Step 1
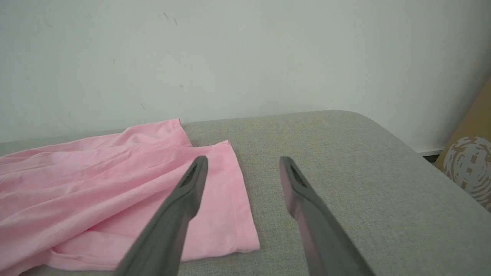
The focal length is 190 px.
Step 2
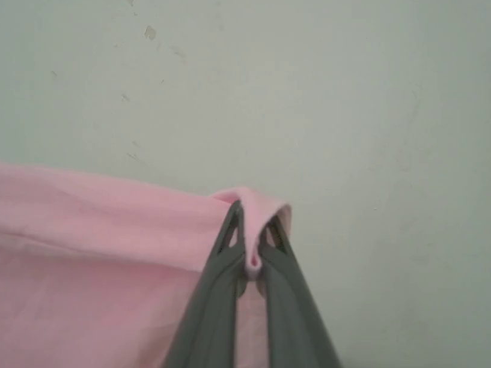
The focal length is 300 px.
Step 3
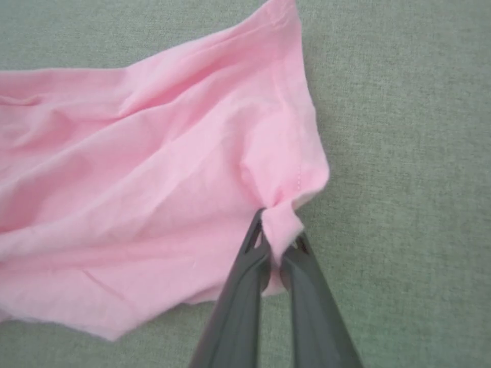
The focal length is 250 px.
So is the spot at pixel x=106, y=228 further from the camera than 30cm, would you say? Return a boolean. False
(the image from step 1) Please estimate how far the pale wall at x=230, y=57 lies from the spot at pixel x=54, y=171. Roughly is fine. That's roughly 45cm.
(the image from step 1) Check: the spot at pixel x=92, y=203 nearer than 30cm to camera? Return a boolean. True
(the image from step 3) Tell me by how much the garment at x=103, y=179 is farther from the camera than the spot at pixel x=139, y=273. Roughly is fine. Close to 2cm.
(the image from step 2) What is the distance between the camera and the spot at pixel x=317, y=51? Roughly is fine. That's 38cm.
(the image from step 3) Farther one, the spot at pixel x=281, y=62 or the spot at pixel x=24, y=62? That's the spot at pixel x=24, y=62.
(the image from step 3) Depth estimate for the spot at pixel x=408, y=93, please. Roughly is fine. 15cm, roughly.
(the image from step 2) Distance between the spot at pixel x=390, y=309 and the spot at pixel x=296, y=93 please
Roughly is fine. I'd say 39cm.
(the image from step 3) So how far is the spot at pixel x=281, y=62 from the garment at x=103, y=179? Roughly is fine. Estimated: 13cm.
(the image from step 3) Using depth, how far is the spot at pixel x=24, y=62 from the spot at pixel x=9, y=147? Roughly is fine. My estimate is 11cm.
